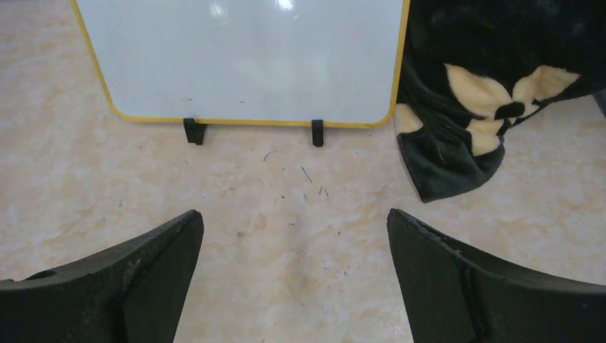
What's the z-distance of the point at (16, 237) from the camera? A rough figure will do. Use a full sentence. -> The camera is separated from the point at (16, 237) by 360 millimetres.
What's the z-distance of the point at (27, 16) from the camera? A rough figure will do. Use a full sentence. -> The camera is separated from the point at (27, 16) by 519 millimetres.
What's the z-distance of the point at (101, 262) from the camera? A rough figure will do. Use a full sentence. -> The camera is separated from the point at (101, 262) by 82 millimetres.
What's the z-distance of the point at (379, 295) from the camera? A rough figure will do. Use a full sentence. -> The camera is separated from the point at (379, 295) by 312 millimetres.
What's the z-distance of the point at (557, 125) from the camera? A rough figure will do. Use a full sentence. -> The camera is separated from the point at (557, 125) by 378 millimetres.
What's the z-distance of the point at (115, 264) from the camera? A rough figure will do. Use a full sentence. -> The camera is separated from the point at (115, 264) by 80 millimetres.
